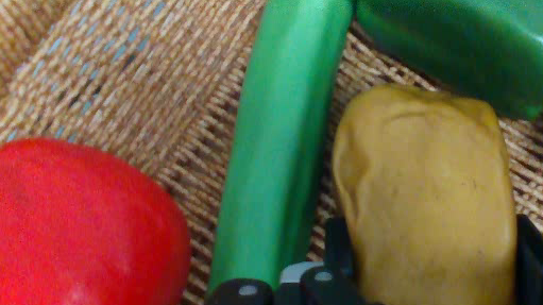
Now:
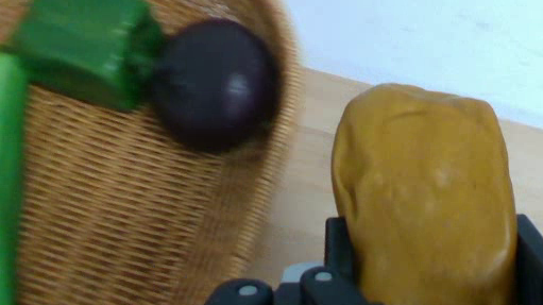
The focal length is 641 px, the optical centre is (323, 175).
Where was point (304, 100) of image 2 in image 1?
out of view
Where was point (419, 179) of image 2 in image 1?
moved
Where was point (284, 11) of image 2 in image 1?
out of view
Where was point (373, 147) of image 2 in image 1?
moved
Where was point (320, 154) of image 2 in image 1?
out of view
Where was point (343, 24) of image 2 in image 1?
out of view
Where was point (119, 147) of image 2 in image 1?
hidden
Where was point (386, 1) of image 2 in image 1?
out of view
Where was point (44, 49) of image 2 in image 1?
out of view
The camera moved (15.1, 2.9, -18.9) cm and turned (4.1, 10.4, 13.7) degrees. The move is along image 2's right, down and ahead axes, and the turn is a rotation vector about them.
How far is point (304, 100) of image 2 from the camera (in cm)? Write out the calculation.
Match in image 1: out of view, so can't triangulate
Estimated depth: about 45.4 cm
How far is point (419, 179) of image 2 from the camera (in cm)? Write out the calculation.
Match in image 1: it moved, so can't triangulate
Estimated depth: about 17.3 cm
